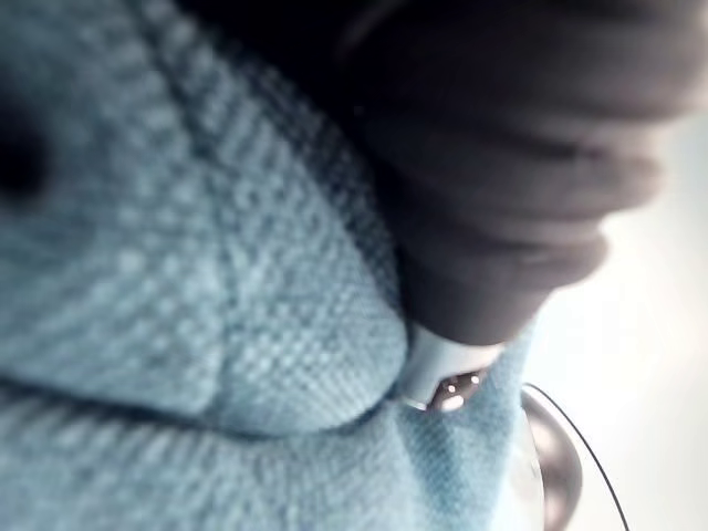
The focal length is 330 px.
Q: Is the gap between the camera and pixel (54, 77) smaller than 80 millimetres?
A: Yes
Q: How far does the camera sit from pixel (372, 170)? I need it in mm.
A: About 69 millimetres
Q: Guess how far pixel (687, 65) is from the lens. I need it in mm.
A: About 39 millimetres
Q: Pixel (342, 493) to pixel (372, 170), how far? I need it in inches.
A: About 2.8 inches
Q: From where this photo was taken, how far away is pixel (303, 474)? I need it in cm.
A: About 7.2 centimetres
